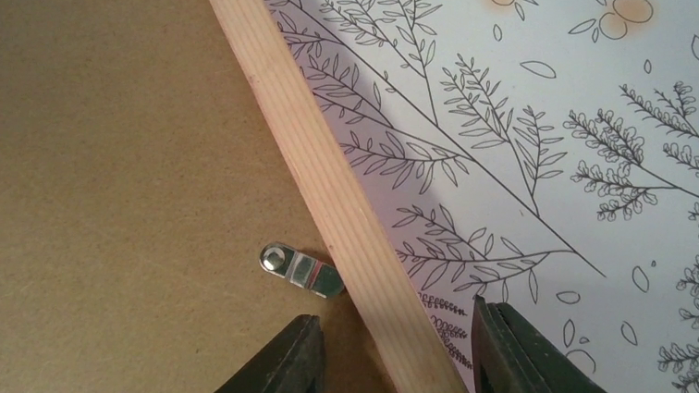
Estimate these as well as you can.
[request] Move the jaws to point at the board seen at 115,201: how far each way? No need to be exact.
[reply] Left by 84 mm, then up by 20 mm
[request] What's the range from the camera to the board seen at 115,201? No need to be exact.
[reply] 116 mm
